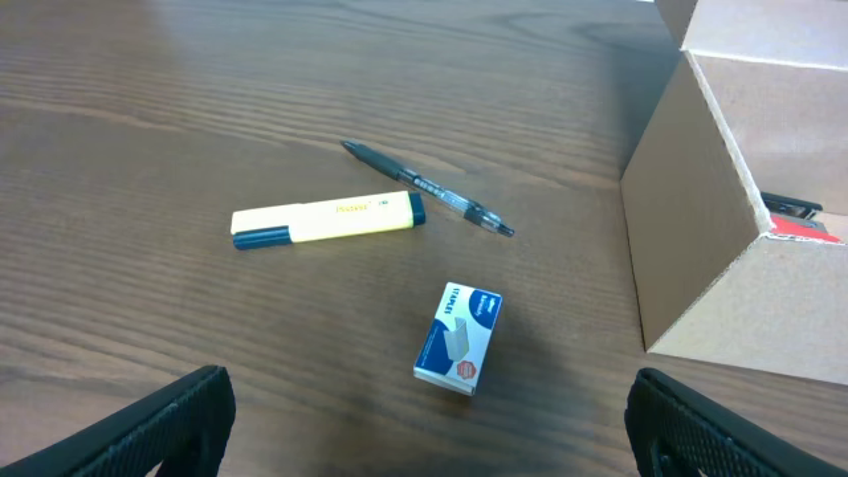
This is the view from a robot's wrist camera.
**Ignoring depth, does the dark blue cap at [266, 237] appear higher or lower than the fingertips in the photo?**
Higher.

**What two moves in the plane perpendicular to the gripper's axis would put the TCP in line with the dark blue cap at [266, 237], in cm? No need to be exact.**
Left: 10 cm, down: 4 cm.

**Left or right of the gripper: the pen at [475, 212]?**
Right.

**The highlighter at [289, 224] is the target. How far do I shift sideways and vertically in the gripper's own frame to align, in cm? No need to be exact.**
Left: 8 cm, down: 3 cm.

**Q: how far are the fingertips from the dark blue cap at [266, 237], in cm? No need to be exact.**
About 19 cm.

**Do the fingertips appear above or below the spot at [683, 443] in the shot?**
Above.

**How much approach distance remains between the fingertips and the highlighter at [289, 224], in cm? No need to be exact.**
About 16 cm.

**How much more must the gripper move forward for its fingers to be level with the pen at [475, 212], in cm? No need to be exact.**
About 19 cm.

